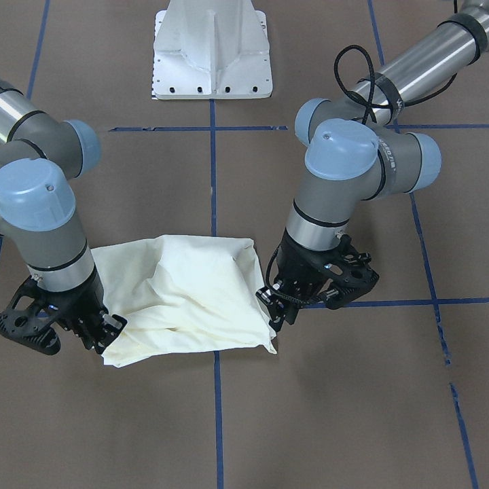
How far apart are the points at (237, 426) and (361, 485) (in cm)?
21.2
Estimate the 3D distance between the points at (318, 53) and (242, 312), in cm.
68.3
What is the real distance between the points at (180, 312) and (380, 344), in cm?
35.2
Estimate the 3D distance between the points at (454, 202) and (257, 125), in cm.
44.1
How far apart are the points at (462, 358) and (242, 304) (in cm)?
40.0
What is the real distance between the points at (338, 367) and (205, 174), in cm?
45.4
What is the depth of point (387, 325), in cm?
83.8
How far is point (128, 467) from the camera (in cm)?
72.5
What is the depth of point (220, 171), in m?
0.957
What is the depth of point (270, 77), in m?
1.053
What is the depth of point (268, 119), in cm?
101.7
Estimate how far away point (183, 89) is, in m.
1.023
